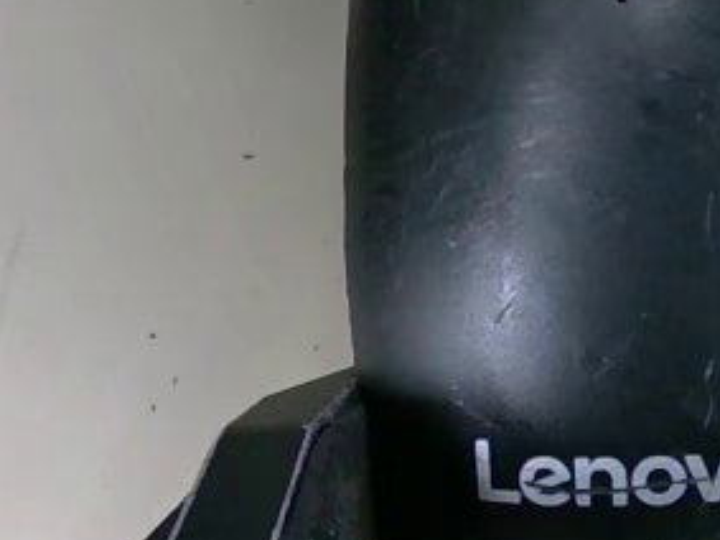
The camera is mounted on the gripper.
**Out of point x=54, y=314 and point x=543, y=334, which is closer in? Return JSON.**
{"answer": "point x=543, y=334"}

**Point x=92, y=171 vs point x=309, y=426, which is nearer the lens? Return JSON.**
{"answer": "point x=309, y=426"}

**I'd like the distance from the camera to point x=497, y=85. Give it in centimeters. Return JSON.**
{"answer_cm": 8.9}

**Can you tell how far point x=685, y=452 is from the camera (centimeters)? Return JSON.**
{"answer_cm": 7.8}

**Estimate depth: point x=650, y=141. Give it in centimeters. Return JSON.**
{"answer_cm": 8.3}

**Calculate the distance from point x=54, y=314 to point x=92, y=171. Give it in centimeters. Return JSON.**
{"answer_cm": 1.9}

